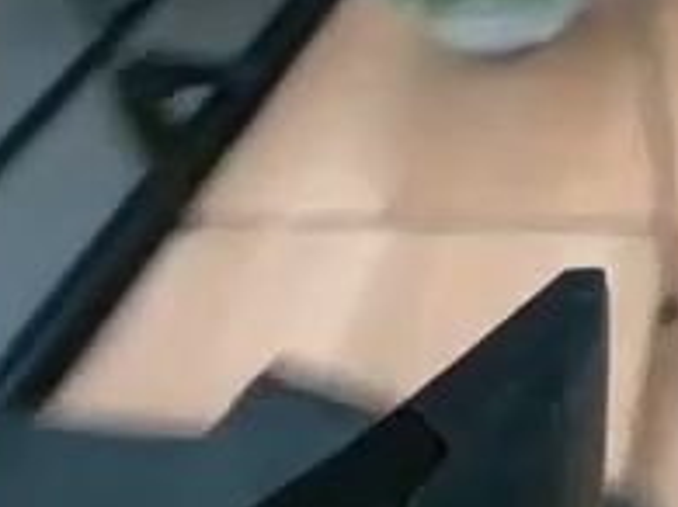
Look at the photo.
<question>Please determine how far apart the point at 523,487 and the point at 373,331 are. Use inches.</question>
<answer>Measured point to point, the point at 523,487 and the point at 373,331 are 14.1 inches apart.</answer>
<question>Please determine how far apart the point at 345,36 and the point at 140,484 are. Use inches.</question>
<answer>Measured point to point, the point at 345,36 and the point at 140,484 are 14.8 inches apart.</answer>
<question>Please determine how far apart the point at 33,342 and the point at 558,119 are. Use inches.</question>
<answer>Measured point to point, the point at 33,342 and the point at 558,119 are 10.1 inches apart.</answer>
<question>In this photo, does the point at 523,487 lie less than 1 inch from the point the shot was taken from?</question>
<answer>nope</answer>
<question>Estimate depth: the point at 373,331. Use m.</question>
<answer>The point at 373,331 sits 0.425 meters from the camera.</answer>
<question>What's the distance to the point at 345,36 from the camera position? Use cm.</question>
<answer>The camera sees the point at 345,36 at a depth of 67.8 centimeters.</answer>
